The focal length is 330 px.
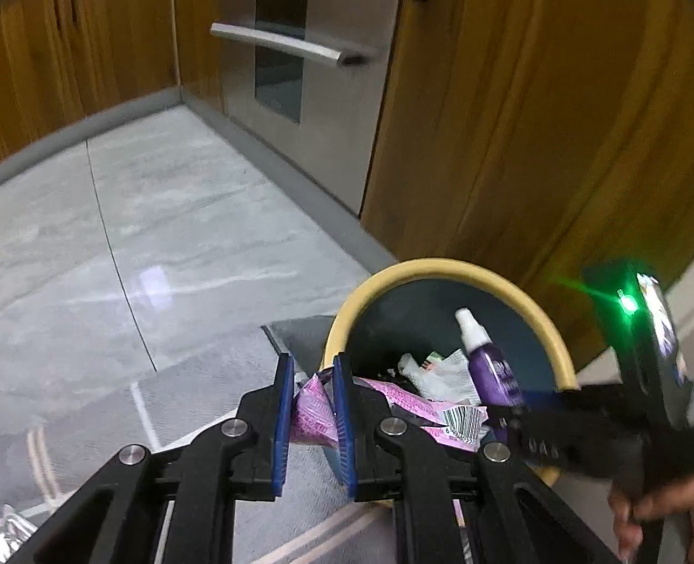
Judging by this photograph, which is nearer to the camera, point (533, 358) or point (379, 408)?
point (379, 408)

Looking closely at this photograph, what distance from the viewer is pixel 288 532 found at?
0.628ft

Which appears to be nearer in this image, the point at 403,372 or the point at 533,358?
the point at 533,358

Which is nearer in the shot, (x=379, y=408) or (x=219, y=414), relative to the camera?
(x=379, y=408)

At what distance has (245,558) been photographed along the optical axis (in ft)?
0.564

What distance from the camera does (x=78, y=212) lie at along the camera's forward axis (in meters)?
0.676

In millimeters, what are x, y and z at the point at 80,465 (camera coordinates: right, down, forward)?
(-219, 158, 179)

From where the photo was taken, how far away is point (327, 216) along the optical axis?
0.697m

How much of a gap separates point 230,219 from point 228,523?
0.747 meters

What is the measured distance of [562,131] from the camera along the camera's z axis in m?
0.262

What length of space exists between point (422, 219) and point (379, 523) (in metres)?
0.403

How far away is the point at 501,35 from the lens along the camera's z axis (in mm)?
252

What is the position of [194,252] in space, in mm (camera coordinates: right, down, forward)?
(-322, -64, 647)

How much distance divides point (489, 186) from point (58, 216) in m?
1.025

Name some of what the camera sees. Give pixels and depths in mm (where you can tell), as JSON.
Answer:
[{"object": "crumpled pink wrapper", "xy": [312, 411], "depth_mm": 107}, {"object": "grey checked mat", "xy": [110, 449]}, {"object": "barcode", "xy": [463, 419], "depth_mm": 166}, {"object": "wooden cabinet", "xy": [558, 120], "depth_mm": 260}]

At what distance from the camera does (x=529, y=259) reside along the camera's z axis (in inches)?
14.43

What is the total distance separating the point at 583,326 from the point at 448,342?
7.32 inches

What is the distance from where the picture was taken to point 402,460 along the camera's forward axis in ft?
0.223
